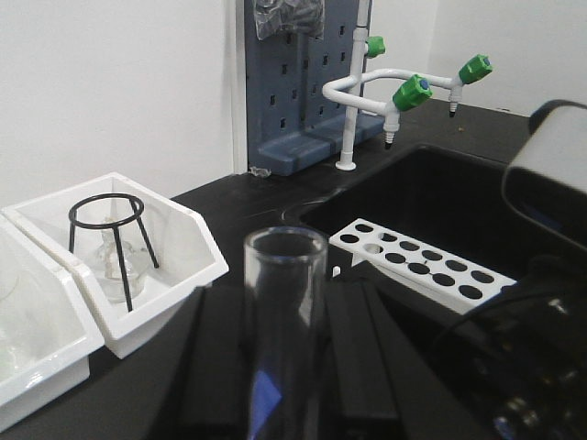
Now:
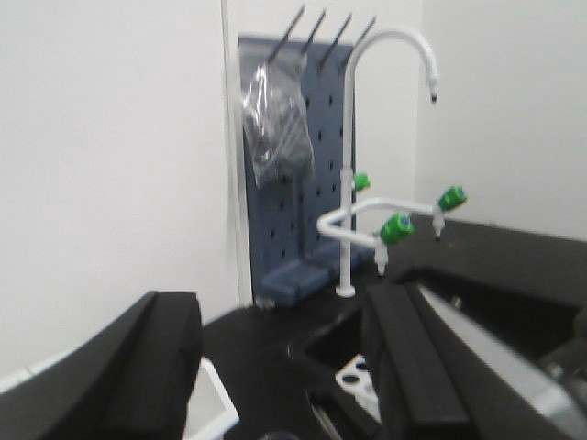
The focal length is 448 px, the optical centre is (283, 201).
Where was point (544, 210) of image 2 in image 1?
[564, 97]
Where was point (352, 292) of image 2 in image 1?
[353, 167]
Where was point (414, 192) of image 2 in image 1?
[426, 72]
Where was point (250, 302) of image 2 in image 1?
[245, 170]
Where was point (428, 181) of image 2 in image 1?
[444, 61]
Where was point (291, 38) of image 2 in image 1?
out of view
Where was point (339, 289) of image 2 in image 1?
[340, 163]
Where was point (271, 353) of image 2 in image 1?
[265, 218]
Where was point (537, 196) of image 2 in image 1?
[560, 81]
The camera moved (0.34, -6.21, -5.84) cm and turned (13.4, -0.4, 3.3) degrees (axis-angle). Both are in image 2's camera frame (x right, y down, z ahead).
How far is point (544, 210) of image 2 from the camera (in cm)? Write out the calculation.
Same point in image 1: (564, 97)
Lens distortion: small
Without the rotation = (564, 97) rotated by (-13.4, 0.4, -3.3) degrees = (557, 188)
Shift in y = 188 − 210 = -22 px
Pixels from centre = 188 − 201 = -13 px
Depth = (focal length × move down − pixels from centre × move ahead) ÷ shift = (448 × (-6.21) − (-13) × (-5.84)) ÷ (-22) = (-2782.08 − 75.92) ÷ (-22) = -2858 ÷ (-22) = 129.9 cm
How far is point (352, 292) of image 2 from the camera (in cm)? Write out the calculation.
Same point in image 1: (353, 167)
Lens distortion: small
Without the rotation = (353, 167) rotated by (-13.4, 0.4, -3.3) degrees = (358, 268)
Shift in y = 268 − 292 = -24 px
Pixels from centre = 268 − 201 = 67 px
Depth = (focal length × move down − pixels from centre × move ahead) ÷ shift = (448 × (-6.21) − 67 × (-5.84)) ÷ (-24) = (-2782.08 − (-391.28)) ÷ (-24) = -2390.8 ÷ (-24) = 99.6 cm
